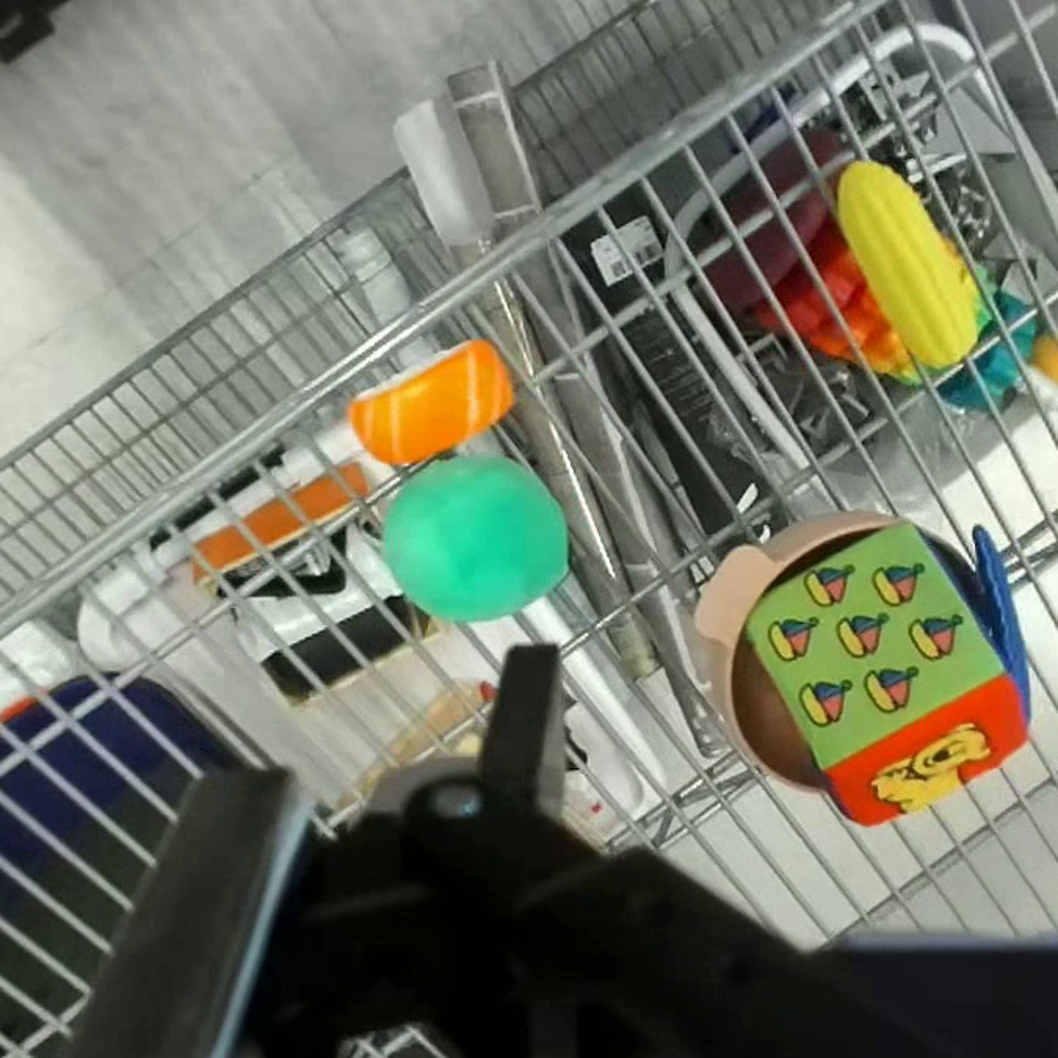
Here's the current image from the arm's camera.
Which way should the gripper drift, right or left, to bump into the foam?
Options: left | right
right
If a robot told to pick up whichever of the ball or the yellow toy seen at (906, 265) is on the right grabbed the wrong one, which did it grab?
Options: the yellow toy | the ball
the ball
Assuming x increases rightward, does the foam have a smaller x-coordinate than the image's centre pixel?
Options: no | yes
no
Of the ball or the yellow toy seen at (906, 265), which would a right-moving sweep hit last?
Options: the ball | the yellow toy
the yellow toy
